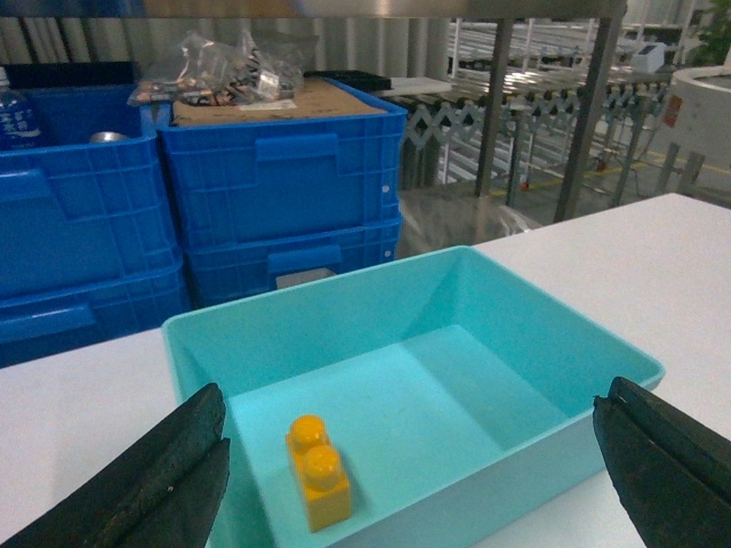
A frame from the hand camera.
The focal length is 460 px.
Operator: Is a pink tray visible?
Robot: No.
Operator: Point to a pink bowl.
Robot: Not in view.
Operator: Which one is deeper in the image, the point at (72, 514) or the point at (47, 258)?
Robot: The point at (47, 258).
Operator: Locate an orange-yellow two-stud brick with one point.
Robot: (318, 485)
